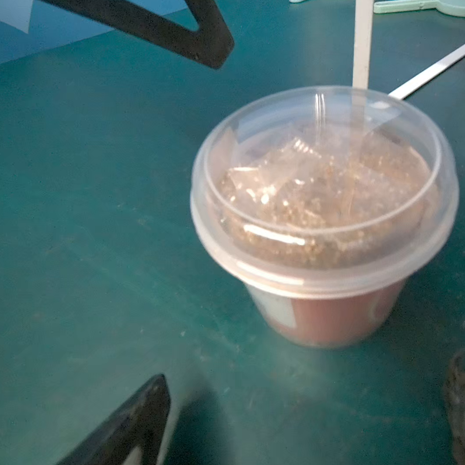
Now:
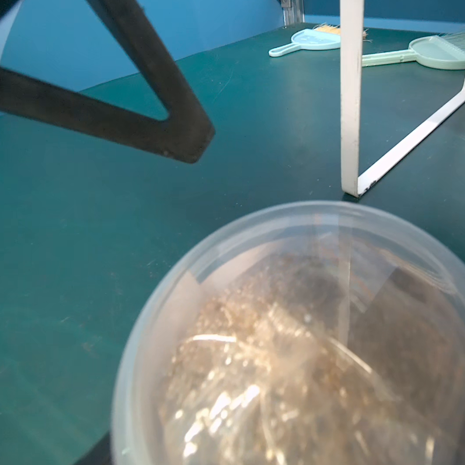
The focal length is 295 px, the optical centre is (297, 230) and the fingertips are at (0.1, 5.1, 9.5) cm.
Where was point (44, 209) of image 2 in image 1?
[90, 128]
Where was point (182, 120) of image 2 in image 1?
[209, 31]
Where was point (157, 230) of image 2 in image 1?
[189, 145]
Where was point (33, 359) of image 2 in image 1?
[100, 228]
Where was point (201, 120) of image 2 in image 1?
[224, 32]
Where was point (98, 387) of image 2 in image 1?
[153, 246]
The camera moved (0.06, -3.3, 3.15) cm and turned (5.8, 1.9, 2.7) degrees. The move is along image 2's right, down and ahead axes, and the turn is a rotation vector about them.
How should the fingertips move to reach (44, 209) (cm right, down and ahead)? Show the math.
In image 1: (90, 128)
Lens distortion: small, but non-square pixels can throw off triangulation
Estimated depth ≈ 22.6 cm
Right of the camera ≈ -19.5 cm
Down from the camera ≈ -1.4 cm
From the fingertips = (right, down, depth) - fingertips = (-19.5, -1.4, 22.6) - (0.1, 5.1, 9.5) = (-19.6, -6.5, 13.1) cm
Between the fingers? no
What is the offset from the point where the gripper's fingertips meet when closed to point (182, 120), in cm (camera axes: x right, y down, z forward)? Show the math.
In image 1: (209, 31)
Lens distortion: small, but non-square pixels can throw off triangulation
Estimated depth ≈ 9.6 cm
Right of the camera ≈ -3.7 cm
Down from the camera ≈ -3.3 cm
From the fingertips = (right, down, depth) - fingertips = (-3.7, -3.3, 9.6) - (0.1, 5.1, 9.5) = (-3.8, -8.4, 0.1) cm
Between the fingers? no
